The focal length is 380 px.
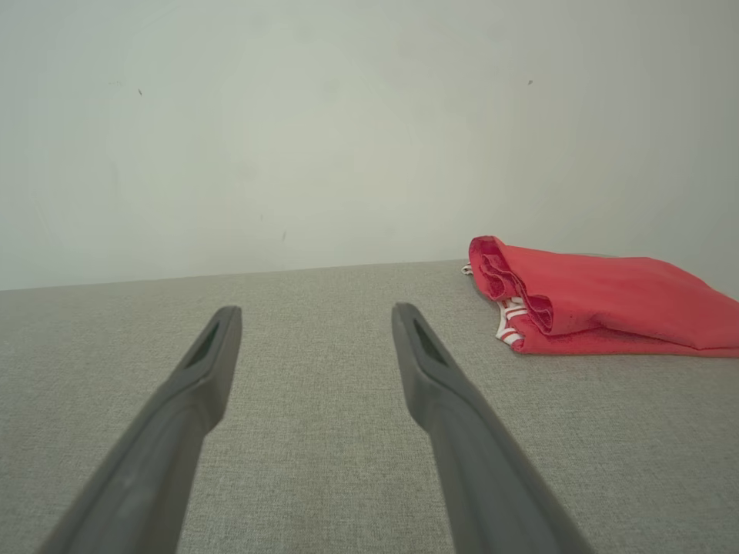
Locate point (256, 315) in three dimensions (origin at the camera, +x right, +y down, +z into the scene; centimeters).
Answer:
(-11.3, 3.8, 36.6)

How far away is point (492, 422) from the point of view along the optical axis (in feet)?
0.246

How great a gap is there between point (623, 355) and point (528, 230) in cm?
37.3

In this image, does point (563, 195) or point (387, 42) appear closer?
point (387, 42)

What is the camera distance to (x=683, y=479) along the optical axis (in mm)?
205

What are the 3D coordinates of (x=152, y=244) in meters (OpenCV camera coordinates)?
(-0.386, -0.060, 0.639)

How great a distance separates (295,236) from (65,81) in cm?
42.2

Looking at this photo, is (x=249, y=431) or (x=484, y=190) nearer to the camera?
(x=249, y=431)

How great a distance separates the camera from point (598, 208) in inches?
24.73

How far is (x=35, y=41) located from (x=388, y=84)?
1.747 feet

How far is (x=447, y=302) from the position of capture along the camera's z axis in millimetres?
377

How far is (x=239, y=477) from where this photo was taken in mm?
207

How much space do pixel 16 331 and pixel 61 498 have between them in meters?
0.268

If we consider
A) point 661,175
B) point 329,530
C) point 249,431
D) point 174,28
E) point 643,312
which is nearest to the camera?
point 329,530

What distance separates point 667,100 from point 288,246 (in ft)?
1.944

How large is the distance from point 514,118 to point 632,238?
0.277 metres

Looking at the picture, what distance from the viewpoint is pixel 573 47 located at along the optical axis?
1.803 ft

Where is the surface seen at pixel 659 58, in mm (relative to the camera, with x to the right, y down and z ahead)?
(391, -295, 555)

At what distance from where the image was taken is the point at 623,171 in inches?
23.95

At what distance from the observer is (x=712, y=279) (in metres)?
0.666

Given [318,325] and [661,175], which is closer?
[318,325]

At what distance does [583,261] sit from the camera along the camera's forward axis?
15.33 inches

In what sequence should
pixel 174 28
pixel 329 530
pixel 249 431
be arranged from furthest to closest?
1. pixel 174 28
2. pixel 249 431
3. pixel 329 530
